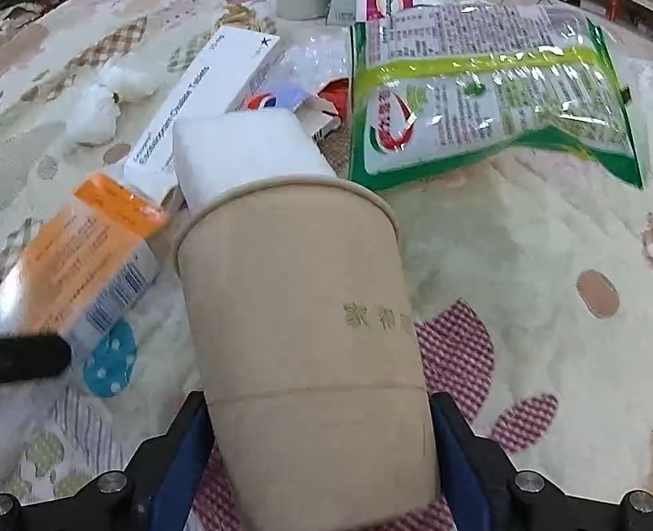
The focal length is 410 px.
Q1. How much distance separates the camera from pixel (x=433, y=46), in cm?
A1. 17 centimeters

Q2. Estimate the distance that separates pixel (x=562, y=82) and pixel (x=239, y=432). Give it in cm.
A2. 17 centimeters

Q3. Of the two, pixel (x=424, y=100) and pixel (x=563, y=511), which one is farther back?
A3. Pixel (x=424, y=100)

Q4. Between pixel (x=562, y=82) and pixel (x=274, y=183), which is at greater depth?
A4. Pixel (x=562, y=82)

